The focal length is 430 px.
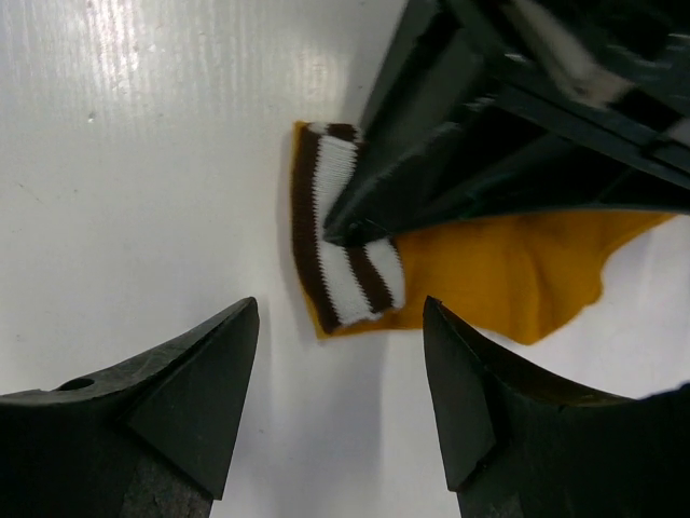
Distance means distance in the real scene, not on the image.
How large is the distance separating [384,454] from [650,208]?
5.80 inches

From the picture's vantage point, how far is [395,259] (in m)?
0.156

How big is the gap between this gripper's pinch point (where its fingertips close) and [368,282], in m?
0.014

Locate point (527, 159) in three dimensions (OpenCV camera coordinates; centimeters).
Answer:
(4.8, -2.7, 11.7)

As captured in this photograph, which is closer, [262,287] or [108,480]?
[108,480]

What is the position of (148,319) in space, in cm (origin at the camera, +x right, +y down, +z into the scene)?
(-7.7, 2.4, 15.8)

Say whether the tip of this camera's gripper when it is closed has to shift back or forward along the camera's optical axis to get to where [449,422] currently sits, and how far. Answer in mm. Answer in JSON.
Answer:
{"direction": "back", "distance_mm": 41}

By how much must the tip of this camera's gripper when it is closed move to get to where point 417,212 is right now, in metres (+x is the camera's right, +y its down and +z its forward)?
(0.026, -0.033, -0.012)

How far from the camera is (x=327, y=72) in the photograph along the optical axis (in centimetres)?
15.8

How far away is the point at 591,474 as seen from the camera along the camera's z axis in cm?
4.9

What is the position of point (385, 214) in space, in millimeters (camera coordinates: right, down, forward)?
(10, -14, 136)

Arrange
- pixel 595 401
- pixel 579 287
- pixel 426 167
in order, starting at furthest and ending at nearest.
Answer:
pixel 579 287 → pixel 426 167 → pixel 595 401

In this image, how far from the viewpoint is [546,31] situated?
0.080 metres

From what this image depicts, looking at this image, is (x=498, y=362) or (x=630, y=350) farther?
(x=630, y=350)

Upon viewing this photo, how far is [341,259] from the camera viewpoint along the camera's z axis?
14.9cm

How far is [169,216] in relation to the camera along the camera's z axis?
153 mm

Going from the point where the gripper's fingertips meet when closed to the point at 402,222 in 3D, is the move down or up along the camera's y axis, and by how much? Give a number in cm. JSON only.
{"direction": "up", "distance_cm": 3.0}

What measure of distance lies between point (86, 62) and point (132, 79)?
0.046ft

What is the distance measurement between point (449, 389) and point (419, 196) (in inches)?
2.23

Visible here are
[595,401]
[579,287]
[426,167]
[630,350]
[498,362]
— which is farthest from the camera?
[630,350]

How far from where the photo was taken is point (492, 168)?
0.119 metres

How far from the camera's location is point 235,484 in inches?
7.07

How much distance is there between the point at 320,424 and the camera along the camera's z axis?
0.184m

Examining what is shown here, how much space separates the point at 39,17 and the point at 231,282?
10.4 centimetres

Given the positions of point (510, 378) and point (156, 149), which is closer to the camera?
point (510, 378)

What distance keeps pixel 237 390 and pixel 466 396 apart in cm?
6.8
